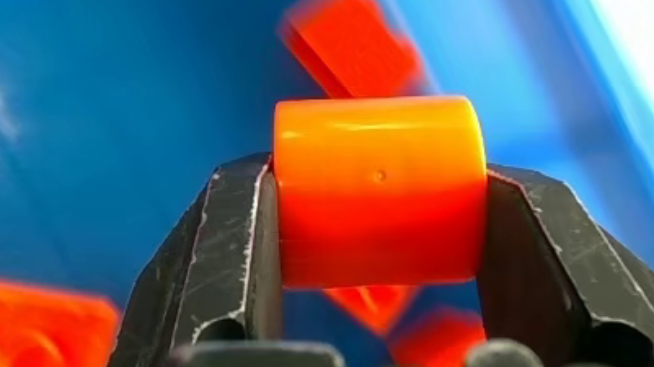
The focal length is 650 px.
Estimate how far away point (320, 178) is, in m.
0.094
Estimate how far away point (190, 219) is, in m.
0.079
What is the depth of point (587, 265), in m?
0.069
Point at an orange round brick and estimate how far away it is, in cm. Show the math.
Position in the image: (377, 191)
Edge pixels: (378, 98), (384, 284)
Apparent size = sqrt((384 - 378)**2 + (284 - 98)**2) = 186 px
True size ~ 2.9 cm
Depth = focal length * true size / apparent size = 650 * 2.9 / 186 = 10.1 cm
